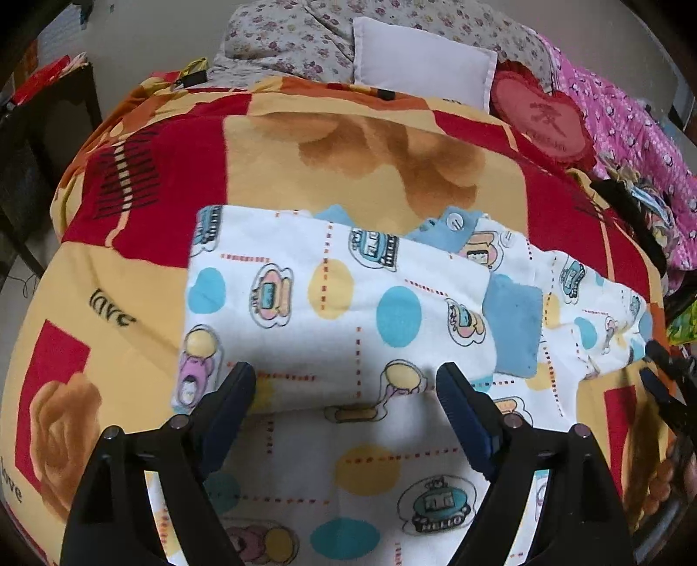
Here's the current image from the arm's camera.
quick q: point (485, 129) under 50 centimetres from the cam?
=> Yes
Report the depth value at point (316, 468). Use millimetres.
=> 105 millimetres
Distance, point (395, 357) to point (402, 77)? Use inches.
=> 25.5 inches
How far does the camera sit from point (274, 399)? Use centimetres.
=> 11.6 centimetres
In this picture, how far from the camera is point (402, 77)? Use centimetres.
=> 47.0 centimetres
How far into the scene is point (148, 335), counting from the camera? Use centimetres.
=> 13.0 centimetres
